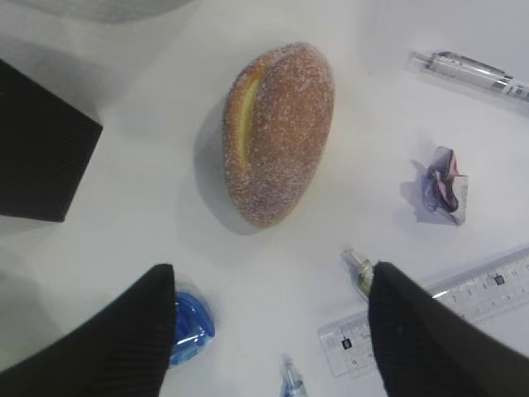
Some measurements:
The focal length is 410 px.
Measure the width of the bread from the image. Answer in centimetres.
~5.6 cm
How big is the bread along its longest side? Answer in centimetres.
~10.8 cm
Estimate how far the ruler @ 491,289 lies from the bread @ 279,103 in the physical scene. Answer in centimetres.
~16.9 cm
